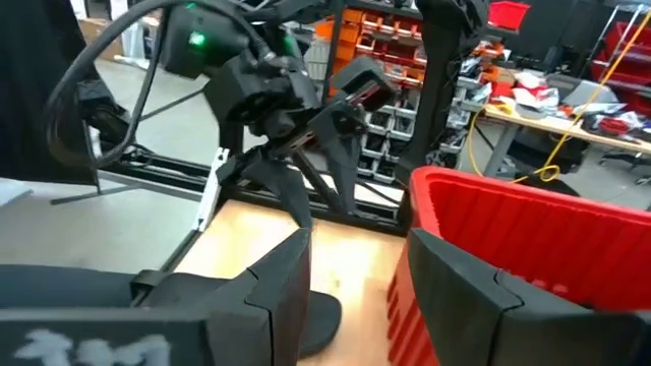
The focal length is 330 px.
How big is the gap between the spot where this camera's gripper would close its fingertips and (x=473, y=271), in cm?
4.3

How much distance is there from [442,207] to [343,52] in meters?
2.16

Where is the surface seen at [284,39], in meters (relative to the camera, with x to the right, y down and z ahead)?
(-0.039, -0.133, 0.299)

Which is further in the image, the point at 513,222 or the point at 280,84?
the point at 513,222

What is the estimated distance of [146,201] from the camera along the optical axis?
1.90 meters

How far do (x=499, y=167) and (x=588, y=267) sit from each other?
2287 mm

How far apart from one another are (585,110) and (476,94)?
2.767 feet

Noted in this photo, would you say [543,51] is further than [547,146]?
Yes

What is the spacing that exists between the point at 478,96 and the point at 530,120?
354 mm

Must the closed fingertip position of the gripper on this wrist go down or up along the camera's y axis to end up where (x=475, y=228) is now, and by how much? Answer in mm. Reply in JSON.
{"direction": "down", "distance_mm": 42}

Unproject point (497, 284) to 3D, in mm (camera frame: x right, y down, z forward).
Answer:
(35, 20, 67)

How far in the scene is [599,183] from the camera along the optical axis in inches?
119.96

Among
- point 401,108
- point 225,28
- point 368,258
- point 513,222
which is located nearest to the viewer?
point 225,28

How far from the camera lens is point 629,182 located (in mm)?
3209

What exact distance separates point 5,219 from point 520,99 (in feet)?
10.20

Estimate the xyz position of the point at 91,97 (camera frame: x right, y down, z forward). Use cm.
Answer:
(-40.6, -15.1, 56.2)

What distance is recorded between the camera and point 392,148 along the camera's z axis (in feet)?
7.46

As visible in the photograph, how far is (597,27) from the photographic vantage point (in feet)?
13.17

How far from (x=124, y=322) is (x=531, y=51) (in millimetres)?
5232

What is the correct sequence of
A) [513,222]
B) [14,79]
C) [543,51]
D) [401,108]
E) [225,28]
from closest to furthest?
[225,28]
[513,222]
[14,79]
[401,108]
[543,51]

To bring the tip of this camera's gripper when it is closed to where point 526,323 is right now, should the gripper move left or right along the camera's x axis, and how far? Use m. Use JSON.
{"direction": "right", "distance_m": 0.021}

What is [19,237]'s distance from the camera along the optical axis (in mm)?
1522

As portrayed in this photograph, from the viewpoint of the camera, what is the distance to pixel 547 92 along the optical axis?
2275 mm

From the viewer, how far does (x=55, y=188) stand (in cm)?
186.1

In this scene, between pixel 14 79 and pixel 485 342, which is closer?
pixel 485 342

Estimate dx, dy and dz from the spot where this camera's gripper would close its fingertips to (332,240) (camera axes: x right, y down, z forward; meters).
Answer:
(-0.001, 0.081, 0.485)

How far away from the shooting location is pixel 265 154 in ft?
0.97
